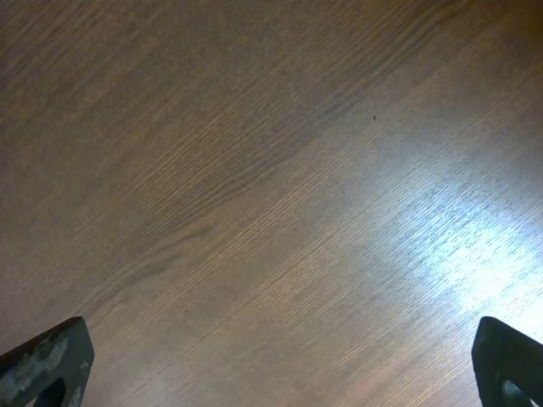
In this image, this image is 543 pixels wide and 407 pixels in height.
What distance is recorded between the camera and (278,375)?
35.6 centimetres

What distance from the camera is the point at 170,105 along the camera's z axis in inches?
11.43

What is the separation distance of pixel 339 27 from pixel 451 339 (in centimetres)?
31.2

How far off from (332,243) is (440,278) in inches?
4.47

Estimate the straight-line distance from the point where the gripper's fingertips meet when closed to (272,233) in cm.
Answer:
22.6

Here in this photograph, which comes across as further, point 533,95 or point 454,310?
point 454,310

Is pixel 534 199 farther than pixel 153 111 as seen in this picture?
Yes

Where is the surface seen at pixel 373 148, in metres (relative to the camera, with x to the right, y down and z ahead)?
(0.087, -0.047, 0.308)

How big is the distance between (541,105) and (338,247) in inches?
8.48

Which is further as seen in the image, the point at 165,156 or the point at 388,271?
the point at 388,271

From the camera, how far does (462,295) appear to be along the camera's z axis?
0.348 metres

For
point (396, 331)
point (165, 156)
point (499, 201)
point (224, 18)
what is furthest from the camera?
point (396, 331)

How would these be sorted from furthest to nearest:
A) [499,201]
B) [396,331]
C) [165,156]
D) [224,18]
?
1. [396,331]
2. [499,201]
3. [165,156]
4. [224,18]

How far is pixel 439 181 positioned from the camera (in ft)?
1.045

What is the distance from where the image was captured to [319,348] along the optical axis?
0.352 meters

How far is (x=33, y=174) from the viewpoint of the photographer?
11.68 inches

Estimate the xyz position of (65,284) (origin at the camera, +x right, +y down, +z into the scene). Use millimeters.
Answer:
(-176, 69, 320)

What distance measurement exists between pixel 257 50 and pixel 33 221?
0.746 feet

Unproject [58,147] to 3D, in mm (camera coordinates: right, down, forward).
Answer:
(-167, -44, 293)

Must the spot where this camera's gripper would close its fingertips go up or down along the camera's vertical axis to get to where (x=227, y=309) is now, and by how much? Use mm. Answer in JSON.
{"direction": "down", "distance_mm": 61}

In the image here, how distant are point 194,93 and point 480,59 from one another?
23.6cm

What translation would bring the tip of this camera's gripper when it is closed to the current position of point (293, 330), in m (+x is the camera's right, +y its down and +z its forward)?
(0.017, 0.085, 0.250)

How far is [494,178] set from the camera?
321 mm

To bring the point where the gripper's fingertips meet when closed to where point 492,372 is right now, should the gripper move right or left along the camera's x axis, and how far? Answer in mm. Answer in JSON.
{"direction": "right", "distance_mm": 48}

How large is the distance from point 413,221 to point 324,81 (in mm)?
146

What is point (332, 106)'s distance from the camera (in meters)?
0.298

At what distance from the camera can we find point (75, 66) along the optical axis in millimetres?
280
